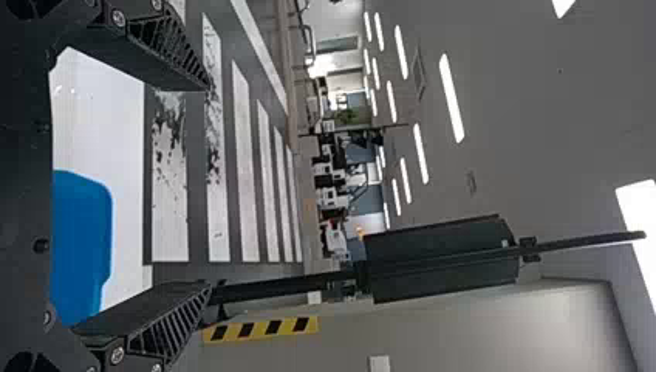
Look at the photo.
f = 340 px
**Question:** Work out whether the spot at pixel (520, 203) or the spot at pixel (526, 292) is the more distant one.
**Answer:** spot at pixel (520, 203)

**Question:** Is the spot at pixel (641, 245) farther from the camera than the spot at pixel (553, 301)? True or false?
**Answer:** false

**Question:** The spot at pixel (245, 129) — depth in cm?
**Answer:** 396

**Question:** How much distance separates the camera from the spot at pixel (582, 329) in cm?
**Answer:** 205

